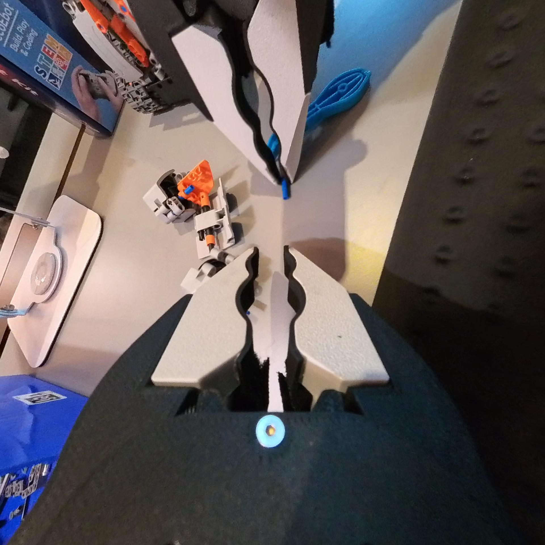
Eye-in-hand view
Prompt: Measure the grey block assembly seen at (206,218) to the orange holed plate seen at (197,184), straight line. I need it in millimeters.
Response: 36 mm

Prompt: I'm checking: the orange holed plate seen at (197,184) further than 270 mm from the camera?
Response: nope

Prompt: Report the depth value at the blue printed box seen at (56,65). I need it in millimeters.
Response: 269 mm

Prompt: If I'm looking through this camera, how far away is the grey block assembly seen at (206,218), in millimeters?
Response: 203 mm

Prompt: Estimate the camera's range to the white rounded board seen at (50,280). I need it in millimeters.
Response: 317 mm

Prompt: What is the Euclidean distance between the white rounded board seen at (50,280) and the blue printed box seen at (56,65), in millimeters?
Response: 265 mm

